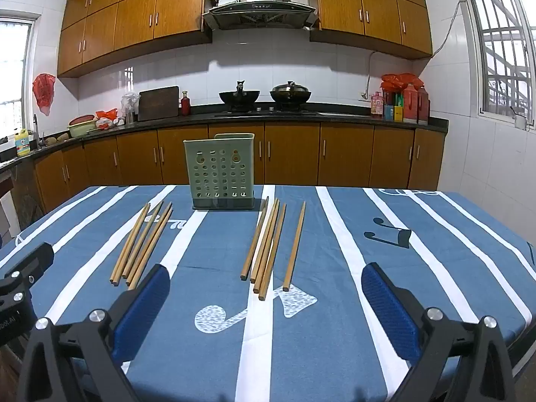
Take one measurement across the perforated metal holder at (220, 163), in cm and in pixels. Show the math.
Real size ≈ 12.8 cm
Edges: (187, 171), (253, 171)
Size in pixels = 253 − 187 = 66 px
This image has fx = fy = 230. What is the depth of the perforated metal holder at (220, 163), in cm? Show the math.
Distance = focal length × real size / size in pixels = 230 × 12.8 / 66 = 44.6 cm
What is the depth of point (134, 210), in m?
0.450
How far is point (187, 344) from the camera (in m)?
0.183
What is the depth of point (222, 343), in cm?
18.8
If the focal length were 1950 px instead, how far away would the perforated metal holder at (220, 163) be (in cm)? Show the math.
Distance = focal length × real size / size in pixels = 1950 × 12.8 / 66 = 378.2 cm
